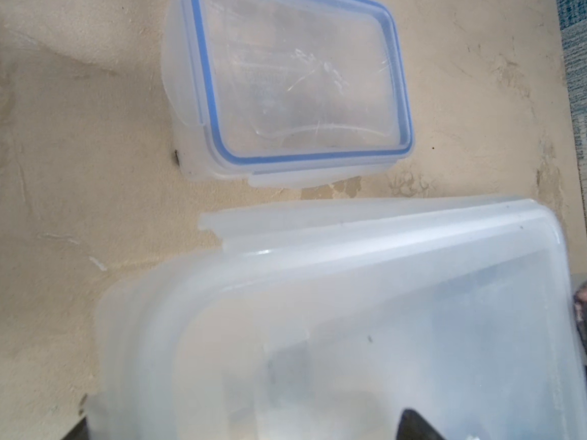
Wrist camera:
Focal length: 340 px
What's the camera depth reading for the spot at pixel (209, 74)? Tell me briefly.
Roughly 132 mm from the viewpoint.
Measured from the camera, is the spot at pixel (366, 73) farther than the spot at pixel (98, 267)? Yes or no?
Yes
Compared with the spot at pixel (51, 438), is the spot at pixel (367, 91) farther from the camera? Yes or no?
Yes
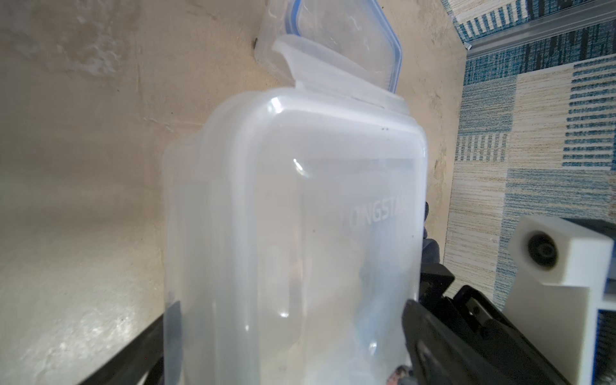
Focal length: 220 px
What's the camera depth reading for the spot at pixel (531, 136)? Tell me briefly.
Roughly 507 mm from the viewpoint.
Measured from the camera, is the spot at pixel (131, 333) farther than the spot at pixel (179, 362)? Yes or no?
Yes
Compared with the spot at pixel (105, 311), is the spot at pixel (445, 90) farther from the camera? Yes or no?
Yes
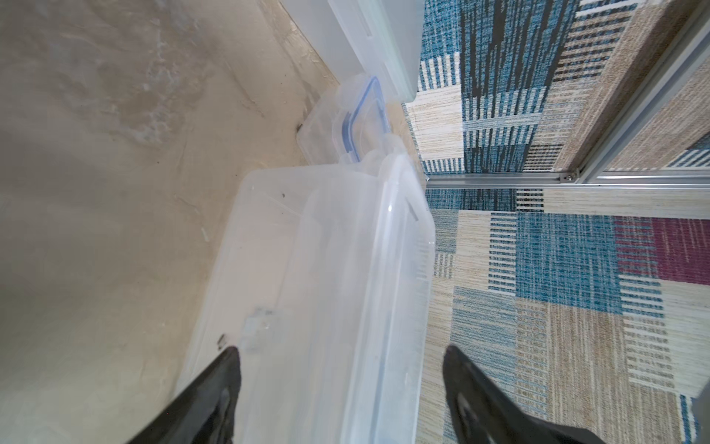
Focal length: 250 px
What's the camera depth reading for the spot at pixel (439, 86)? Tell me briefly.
Roughly 487 mm from the viewpoint.
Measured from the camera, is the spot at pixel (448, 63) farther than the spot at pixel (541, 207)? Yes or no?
No
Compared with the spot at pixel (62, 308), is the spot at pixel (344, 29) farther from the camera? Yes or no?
Yes
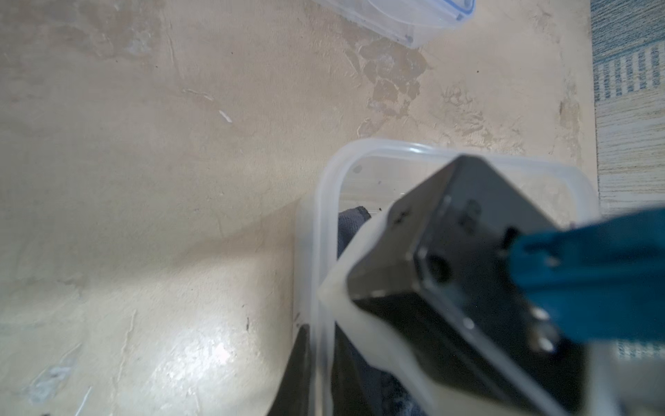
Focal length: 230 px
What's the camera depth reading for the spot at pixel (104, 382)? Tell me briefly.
Roughly 124 mm from the viewpoint.
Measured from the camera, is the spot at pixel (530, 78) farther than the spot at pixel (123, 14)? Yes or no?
Yes
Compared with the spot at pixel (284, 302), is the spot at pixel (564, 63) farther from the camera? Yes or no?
Yes
